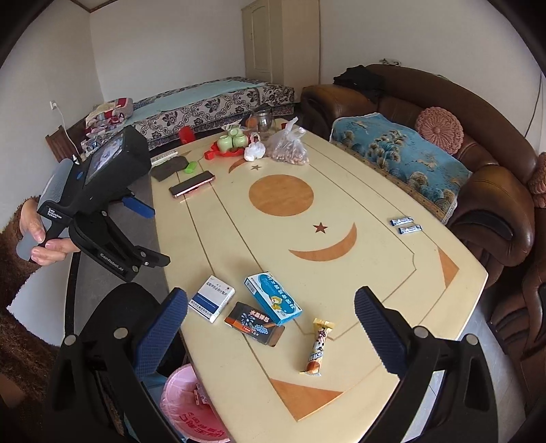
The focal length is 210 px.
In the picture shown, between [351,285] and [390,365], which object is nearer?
[390,365]

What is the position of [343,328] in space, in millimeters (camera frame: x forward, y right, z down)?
(363, 145, 193)

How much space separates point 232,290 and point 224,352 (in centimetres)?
13.1

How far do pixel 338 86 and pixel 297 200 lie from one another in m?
1.38

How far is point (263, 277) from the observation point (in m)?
0.41

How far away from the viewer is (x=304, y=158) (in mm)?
730

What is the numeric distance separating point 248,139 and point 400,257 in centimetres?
73.1

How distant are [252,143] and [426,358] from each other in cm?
79.6

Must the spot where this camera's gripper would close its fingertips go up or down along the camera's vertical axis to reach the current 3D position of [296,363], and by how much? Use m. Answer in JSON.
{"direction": "down", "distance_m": 0.206}

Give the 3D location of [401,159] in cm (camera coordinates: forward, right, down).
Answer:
(92.2, 70.5, -37.8)

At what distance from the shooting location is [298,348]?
1.129 feet

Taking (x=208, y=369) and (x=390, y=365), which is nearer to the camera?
(x=390, y=365)

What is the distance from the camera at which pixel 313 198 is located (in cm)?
62.2

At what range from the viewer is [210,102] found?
5.178 ft

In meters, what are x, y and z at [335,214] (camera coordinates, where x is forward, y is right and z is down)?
(0.572, 0.183, -0.046)

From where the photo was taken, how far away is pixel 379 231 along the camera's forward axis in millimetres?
521

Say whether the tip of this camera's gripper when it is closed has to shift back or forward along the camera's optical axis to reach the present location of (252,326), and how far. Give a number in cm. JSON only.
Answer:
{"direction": "forward", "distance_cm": 22.2}

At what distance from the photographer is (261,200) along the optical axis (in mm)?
626

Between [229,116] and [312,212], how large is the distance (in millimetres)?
1619

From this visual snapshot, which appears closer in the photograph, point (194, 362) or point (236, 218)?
point (194, 362)

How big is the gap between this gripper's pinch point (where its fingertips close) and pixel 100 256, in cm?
15.7

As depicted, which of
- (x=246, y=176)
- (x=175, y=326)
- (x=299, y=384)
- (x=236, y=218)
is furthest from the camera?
(x=246, y=176)

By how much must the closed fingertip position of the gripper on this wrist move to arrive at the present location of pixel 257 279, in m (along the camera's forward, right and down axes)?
(0.275, -0.026, 0.060)

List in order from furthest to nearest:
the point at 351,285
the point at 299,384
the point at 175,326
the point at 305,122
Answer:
the point at 305,122
the point at 351,285
the point at 299,384
the point at 175,326

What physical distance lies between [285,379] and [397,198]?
624 mm

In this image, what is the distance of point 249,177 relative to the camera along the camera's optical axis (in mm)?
714

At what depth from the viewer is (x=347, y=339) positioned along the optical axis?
34.6cm
